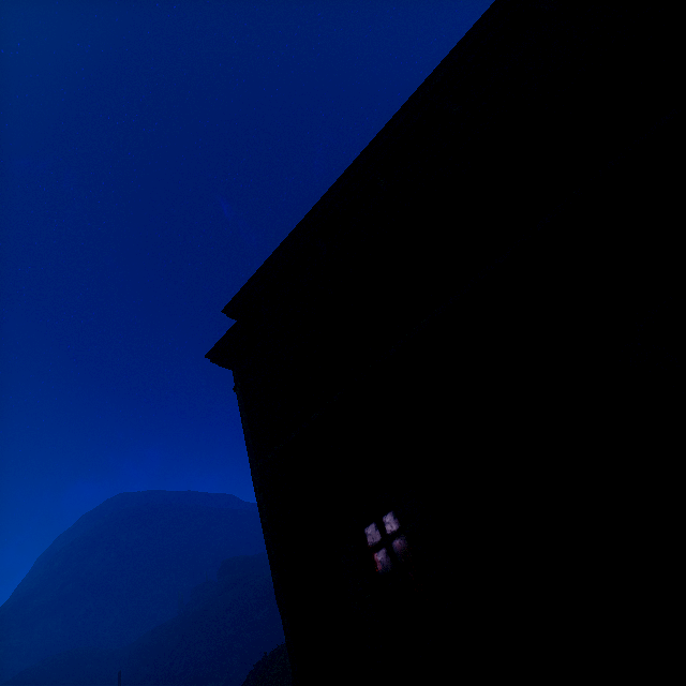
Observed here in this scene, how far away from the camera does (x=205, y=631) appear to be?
50.1 meters

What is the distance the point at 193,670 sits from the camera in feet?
150

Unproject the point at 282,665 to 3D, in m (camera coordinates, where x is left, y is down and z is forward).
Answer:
(3.42, 18.21, 19.39)

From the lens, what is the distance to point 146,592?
76688 millimetres

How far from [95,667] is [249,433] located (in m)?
80.0

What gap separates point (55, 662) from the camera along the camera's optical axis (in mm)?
55562

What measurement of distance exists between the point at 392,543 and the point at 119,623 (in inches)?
3722

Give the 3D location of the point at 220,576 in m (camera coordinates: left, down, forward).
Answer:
(22.55, 42.84, 63.03)

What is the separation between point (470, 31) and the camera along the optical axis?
19.6 feet

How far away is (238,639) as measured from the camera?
47344 millimetres

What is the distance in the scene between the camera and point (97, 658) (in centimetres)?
5709

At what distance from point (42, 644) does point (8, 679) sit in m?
6.38

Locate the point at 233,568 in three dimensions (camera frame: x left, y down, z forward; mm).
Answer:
(20060, 41196, 62625)

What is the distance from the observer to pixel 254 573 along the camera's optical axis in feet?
197

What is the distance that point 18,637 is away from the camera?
68.2 metres

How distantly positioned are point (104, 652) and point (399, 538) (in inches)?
3227
